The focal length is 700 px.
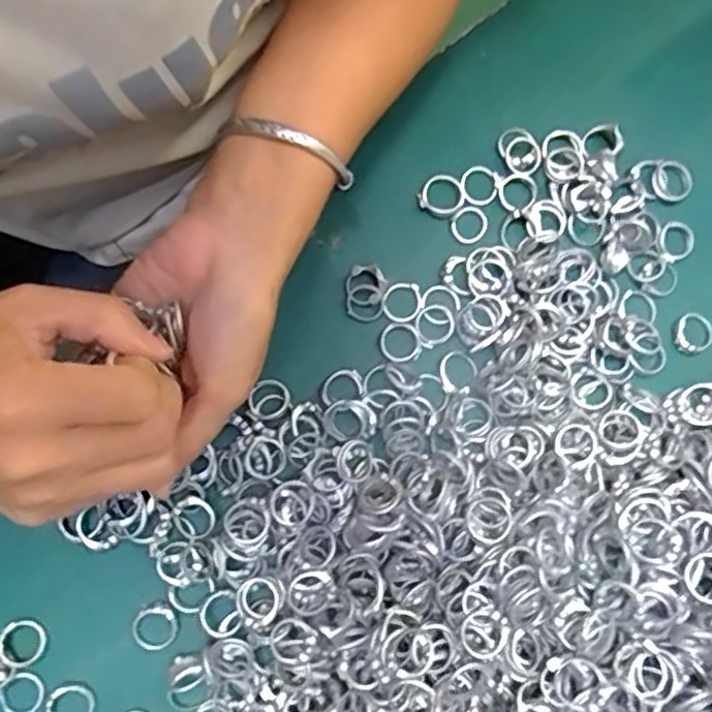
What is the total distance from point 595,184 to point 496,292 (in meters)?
0.078

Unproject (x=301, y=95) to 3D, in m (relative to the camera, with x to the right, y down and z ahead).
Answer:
(-0.025, -0.120, 0.320)

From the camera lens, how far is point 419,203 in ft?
1.202

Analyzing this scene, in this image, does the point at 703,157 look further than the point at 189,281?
Yes

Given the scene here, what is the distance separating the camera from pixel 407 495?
333 millimetres

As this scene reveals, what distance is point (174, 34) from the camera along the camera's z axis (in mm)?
241

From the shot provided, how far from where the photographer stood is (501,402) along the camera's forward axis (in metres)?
0.351

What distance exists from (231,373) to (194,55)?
0.119 m

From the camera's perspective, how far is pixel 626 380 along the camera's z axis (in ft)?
1.184

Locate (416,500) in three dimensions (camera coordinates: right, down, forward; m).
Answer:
(0.030, 0.070, 0.338)

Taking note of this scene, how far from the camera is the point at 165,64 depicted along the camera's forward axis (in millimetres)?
250

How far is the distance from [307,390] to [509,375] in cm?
10.2

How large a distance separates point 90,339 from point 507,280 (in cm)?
20.6

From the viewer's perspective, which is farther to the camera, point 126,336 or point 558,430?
point 558,430

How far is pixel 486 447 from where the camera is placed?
1.136 feet

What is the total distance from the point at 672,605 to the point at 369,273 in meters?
0.208

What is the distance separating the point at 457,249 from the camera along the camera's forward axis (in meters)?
0.365

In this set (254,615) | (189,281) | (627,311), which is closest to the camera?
(189,281)

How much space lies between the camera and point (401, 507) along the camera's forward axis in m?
0.336

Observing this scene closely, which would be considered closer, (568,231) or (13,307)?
(13,307)

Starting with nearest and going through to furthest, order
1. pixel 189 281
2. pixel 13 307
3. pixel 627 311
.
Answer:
pixel 13 307
pixel 189 281
pixel 627 311

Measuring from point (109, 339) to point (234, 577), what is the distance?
14.2cm

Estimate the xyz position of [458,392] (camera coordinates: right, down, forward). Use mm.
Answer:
(52, 18, 354)
